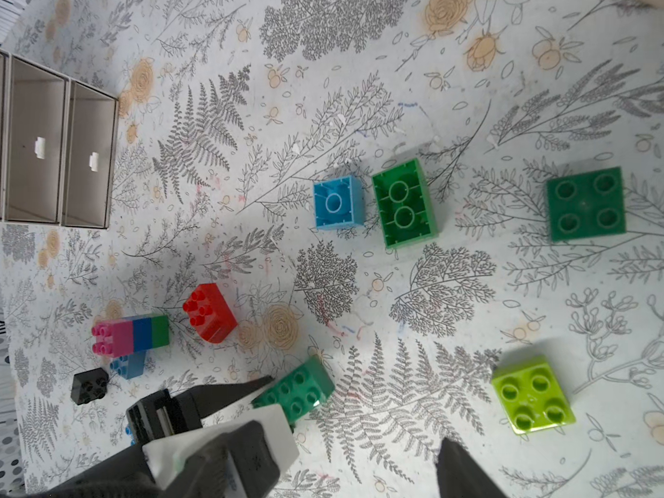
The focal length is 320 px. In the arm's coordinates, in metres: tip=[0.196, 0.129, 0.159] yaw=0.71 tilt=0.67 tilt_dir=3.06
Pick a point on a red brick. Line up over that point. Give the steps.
Red brick: at (210, 310)
Spot straight below the gripper: (437, 353)
Offset right in the picture: about -0.199 m
Offset up in the picture: about 0.019 m
Picture right, in the arm's axes = (cos(yaw), sin(yaw)) = (cos(0.71), sin(0.71)) = (0.758, 0.652)
Picture up, in the arm's axes = (-sin(yaw), cos(yaw)) = (-0.652, 0.758)
Move = offset right * picture right + offset up * picture up = -0.199 * (0.758, 0.652) + 0.019 * (-0.652, 0.758) = (-0.163, -0.115) m
Goal = tip + move = (0.196, 0.129) + (-0.163, -0.115) = (0.033, 0.014) m
Distance to move = sqrt((-0.163)^2 + (-0.115)^2) = 0.199 m
Lined up to begin with (within 0.02 m)? 0.199 >= 0.02, so no
